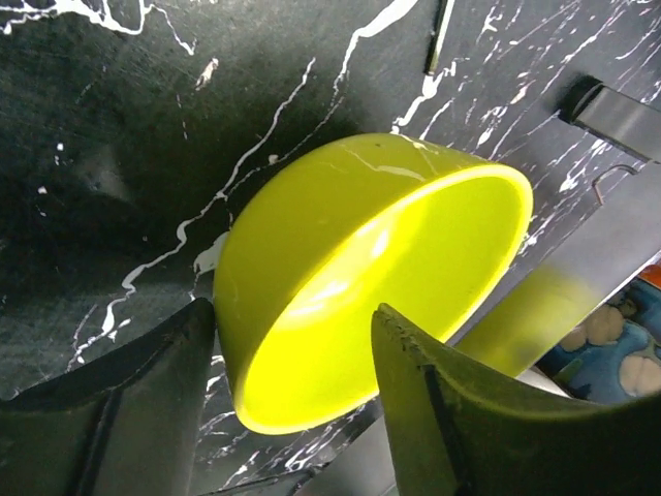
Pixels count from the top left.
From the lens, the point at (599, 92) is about 22.7 centimeters away.
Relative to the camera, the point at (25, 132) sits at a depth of 9.3 centimeters.
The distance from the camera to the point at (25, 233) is 10.7 centimeters.
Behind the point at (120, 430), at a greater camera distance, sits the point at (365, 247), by 10.9 centimeters.
